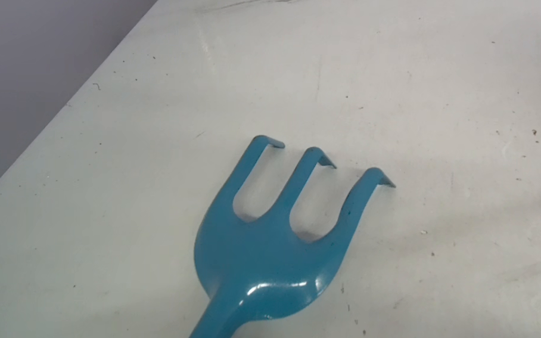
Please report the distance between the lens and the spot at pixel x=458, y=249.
Approximately 16.6 centimeters.
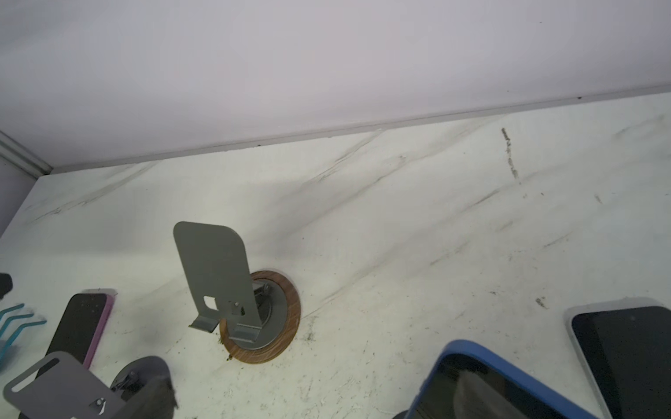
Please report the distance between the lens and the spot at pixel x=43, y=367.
Approximately 29.9 centimeters.
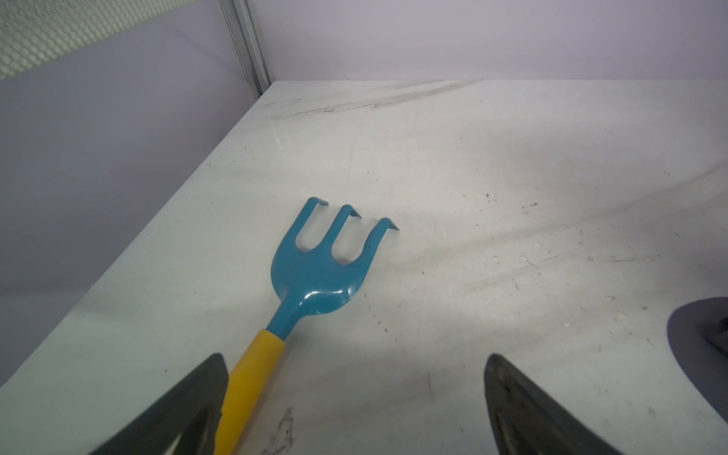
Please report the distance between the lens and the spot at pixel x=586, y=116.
Approximately 27.5 centimeters.
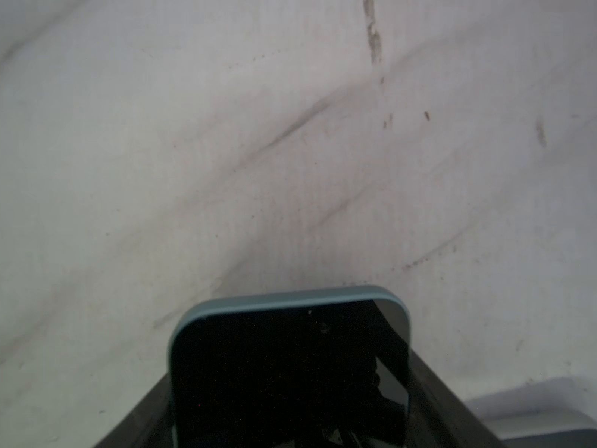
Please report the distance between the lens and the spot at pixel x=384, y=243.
Approximately 10.2 centimeters.
